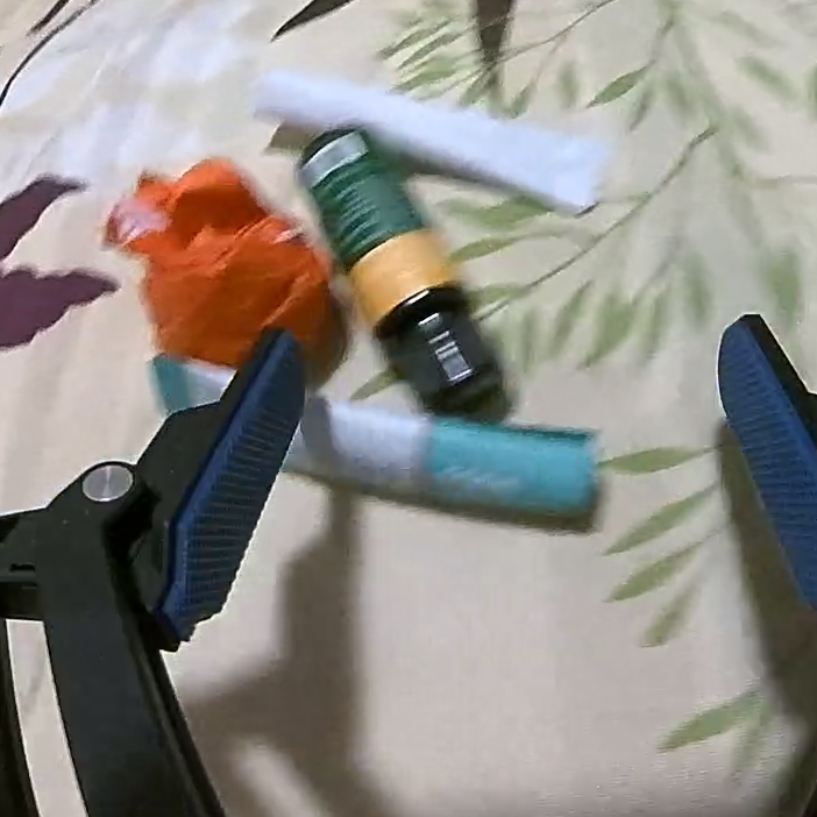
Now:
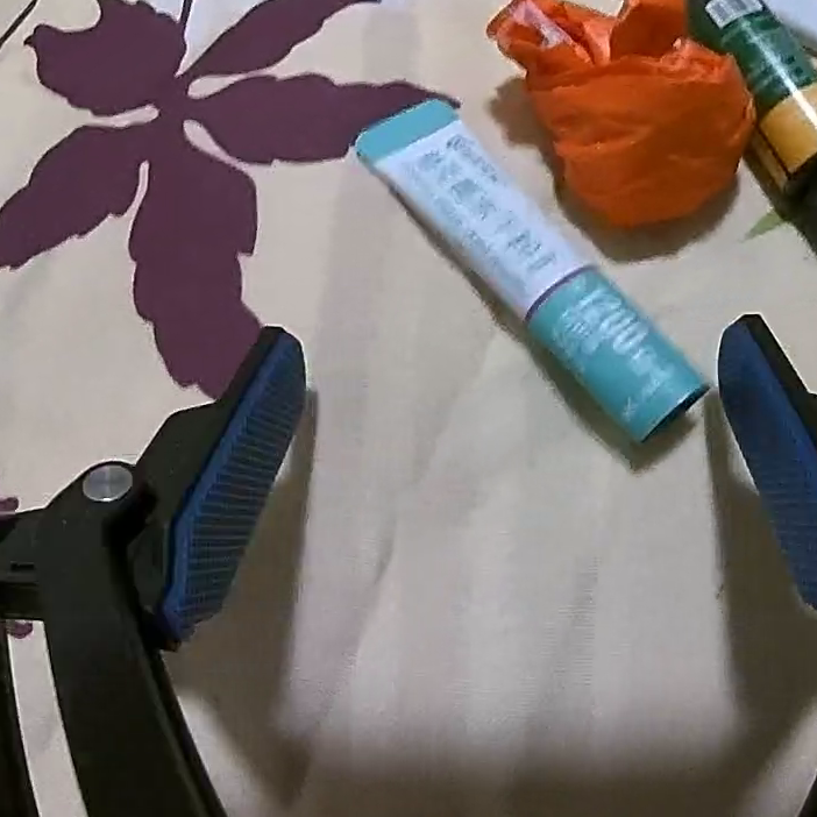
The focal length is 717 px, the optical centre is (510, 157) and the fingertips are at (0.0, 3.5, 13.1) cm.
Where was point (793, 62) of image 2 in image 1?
[381, 211]
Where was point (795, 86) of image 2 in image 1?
[379, 240]
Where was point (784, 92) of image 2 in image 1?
[365, 248]
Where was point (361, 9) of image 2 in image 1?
[65, 201]
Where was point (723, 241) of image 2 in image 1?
[330, 402]
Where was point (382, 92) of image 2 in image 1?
[64, 281]
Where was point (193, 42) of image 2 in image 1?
out of view
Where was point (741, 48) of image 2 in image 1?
[332, 204]
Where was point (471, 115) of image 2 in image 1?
[126, 296]
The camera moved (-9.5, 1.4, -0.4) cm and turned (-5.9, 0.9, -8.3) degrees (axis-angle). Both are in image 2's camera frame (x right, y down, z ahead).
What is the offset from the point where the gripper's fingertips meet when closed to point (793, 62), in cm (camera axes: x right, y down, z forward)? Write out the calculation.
In image 1: (381, 211)
Lens distortion: noticeable, but triangulation still works here
Without the rotation = (381, 211) rotated by (5.9, -0.9, 8.3) degrees = (368, 117)
Parallax in x = 368 - 793 = -425 px
Pixels from centre = 368 - 510 = -142 px
Depth = (focal length * move right - pixels from centre * move ahead) / parallax = (717 * (-9.5) - (-142) * (-0.4)) / (-425) = (-6811.5 - 56.8) / (-425) = -6868.3 / (-425) = 16.2 cm
Right of the camera ≈ 6.8 cm
Down from the camera ≈ -2.3 cm
Offset = (right, down, depth) - fingertips = (6.8, -2.3, 16.2) - (0.0, 3.5, 13.1) = (6.8, -5.8, 3.1) cm
Is that point where the fingertips would close? no
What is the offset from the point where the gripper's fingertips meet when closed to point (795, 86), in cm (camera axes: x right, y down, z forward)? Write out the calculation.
In image 1: (379, 240)
Lens distortion: noticeable, but triangulation still works here
Without the rotation = (379, 240) rotated by (5.9, -0.9, 8.3) degrees = (363, 146)
Parallax in x = 363 - 795 = -432 px
Pixels from centre = 363 - 510 = -147 px
Depth = (focal length * move right - pixels from centre * move ahead) / parallax = (717 * (-9.5) - (-147) * (-0.4)) / (-432) = (-6811.5 - 58.8) / (-432) = -6870.3 / (-432) = 15.9 cm
Right of the camera ≈ 6.7 cm
Down from the camera ≈ -1.7 cm
Offset = (right, down, depth) - fingertips = (6.7, -1.7, 15.9) - (0.0, 3.5, 13.1) = (6.7, -5.2, 2.8) cm
Is that point where the fingertips would close? no
